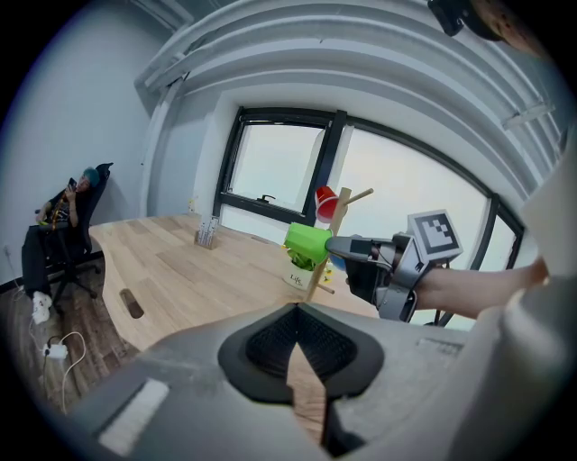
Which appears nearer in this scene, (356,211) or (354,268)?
(354,268)

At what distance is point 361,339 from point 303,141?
1.210m

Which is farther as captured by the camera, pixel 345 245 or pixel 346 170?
pixel 346 170

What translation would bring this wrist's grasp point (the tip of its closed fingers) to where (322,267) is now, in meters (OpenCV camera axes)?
(0.061, 0.022, 0.182)

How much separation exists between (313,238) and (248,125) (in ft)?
4.522

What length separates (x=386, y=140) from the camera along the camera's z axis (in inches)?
31.39

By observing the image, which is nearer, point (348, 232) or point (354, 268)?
point (354, 268)

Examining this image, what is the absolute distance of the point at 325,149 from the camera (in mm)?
878

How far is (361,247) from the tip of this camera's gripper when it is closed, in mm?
119

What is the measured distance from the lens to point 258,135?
3.478 feet

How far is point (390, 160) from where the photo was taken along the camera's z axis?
2.698 ft

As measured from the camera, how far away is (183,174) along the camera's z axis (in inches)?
37.25

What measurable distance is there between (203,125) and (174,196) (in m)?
0.685

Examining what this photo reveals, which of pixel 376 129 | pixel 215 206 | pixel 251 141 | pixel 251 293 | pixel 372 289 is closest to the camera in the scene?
pixel 372 289

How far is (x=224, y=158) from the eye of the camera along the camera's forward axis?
1.095m

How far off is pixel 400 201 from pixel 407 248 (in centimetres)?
103.4

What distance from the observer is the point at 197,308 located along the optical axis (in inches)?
10.35

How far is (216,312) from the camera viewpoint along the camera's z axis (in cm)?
27.3

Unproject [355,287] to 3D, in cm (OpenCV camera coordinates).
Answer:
(10.5, 8.8, 20.1)

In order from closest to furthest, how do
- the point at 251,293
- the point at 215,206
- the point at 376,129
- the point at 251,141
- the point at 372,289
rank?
the point at 372,289, the point at 251,293, the point at 376,129, the point at 251,141, the point at 215,206

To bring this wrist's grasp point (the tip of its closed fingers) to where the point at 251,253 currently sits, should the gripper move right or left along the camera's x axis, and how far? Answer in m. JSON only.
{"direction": "left", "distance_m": 0.196}

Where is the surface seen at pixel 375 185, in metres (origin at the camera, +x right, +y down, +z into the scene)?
(0.632, -0.361, 0.897)

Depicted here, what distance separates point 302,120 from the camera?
35.15 inches

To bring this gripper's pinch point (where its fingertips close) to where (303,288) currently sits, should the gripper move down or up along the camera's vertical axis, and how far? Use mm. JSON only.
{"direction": "down", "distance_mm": 135}

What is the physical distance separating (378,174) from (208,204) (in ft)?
4.790

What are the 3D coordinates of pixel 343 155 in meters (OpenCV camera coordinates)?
(0.396, -0.602, 0.919)

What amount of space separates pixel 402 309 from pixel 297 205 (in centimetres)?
101.1
